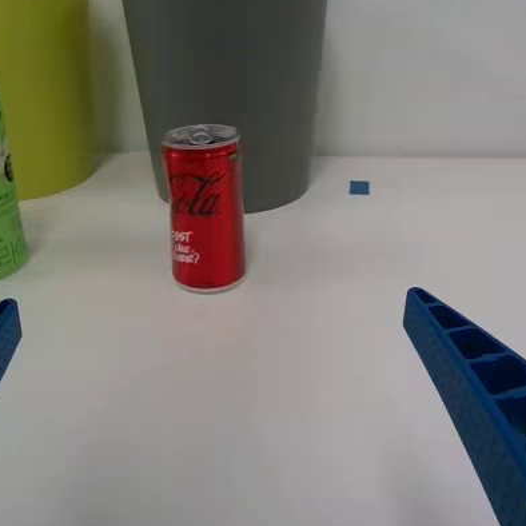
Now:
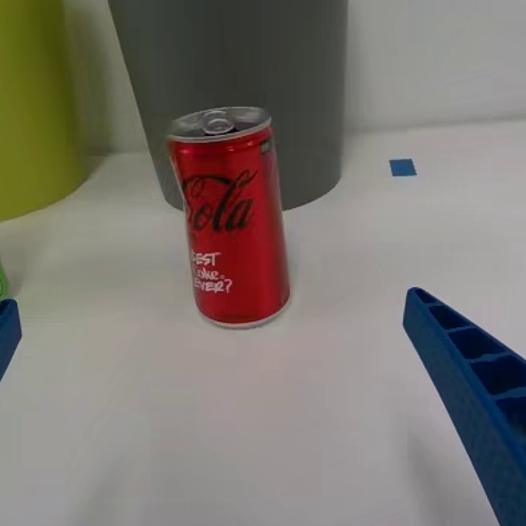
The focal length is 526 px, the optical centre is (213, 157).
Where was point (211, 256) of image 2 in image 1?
[186, 235]
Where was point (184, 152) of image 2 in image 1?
[173, 155]
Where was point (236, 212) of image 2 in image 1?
[207, 203]
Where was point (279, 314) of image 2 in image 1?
[235, 286]
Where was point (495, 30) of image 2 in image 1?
[453, 78]
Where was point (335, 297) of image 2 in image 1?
[280, 278]
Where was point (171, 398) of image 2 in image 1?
[145, 334]
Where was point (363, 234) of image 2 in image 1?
[313, 235]
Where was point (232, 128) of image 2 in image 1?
[211, 140]
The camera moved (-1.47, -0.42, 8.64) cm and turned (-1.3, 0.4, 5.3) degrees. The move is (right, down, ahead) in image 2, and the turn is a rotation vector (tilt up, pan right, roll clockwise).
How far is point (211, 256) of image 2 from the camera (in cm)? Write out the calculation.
Same point in image 1: (186, 235)
Lens distortion: small
Corrected for the turn = (186, 235) rotated by (1.3, -0.4, -5.3) degrees = (189, 225)
Disparity in y = 225 - 256 = -31 px
Pixels from centre = 225 - 157 = 68 px
Depth = (focal length * move down - pixels from centre * move ahead) / disparity = (526 * (-0.42) - 68 * 8.64) / (-31) = (-220.92 - 587.52) / (-31) = -808.44 / (-31) = 26.1 cm
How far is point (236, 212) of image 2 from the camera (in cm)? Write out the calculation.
Same point in image 1: (207, 203)
Lens distortion: small
Corrected for the turn = (207, 203) rotated by (1.3, -0.4, -5.3) degrees = (207, 192)
Disparity in x = 207 - 236 = -29 px
Pixels from centre = 207 - 213 = -6 px
Depth = (focal length * move right - pixels from centre * move ahead) / disparity = (526 * (-1.47) - (-6) * 8.64) / (-29) = (-773.22 - (-51.84)) / (-29) = -721.38 / (-29) = 24.9 cm
